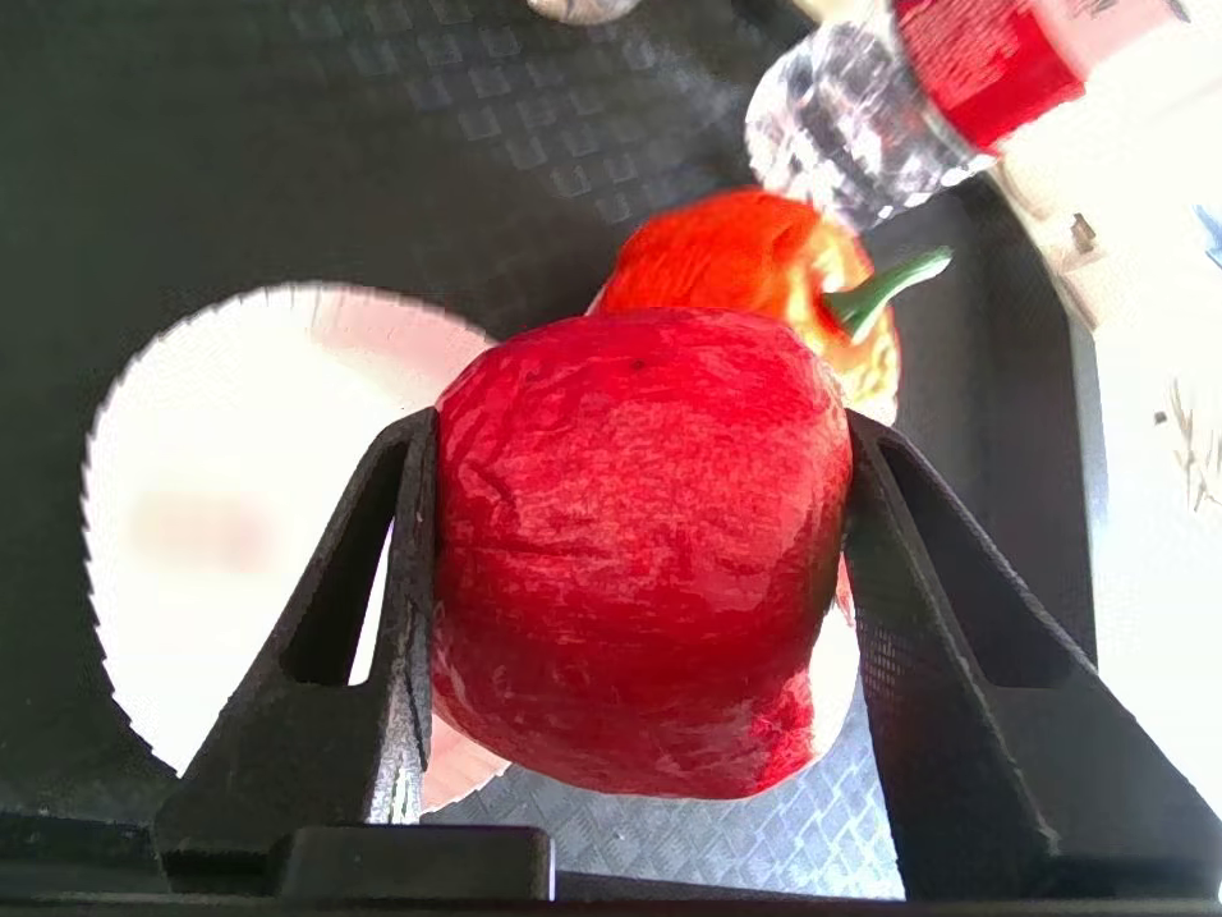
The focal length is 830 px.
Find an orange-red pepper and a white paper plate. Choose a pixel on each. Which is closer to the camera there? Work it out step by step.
Orange-red pepper: pixel (734, 256), depth: about 18.7 cm
White paper plate: pixel (223, 512), depth: about 15.9 cm
Comparison: 15.9 < 18.7
Closer to the camera: white paper plate
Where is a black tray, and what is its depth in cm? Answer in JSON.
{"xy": [5, 192], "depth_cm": 15.7}
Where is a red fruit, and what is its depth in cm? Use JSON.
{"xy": [632, 550], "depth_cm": 9.2}
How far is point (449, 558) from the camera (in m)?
0.10
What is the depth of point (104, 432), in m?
0.14
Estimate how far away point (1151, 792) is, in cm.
6.6
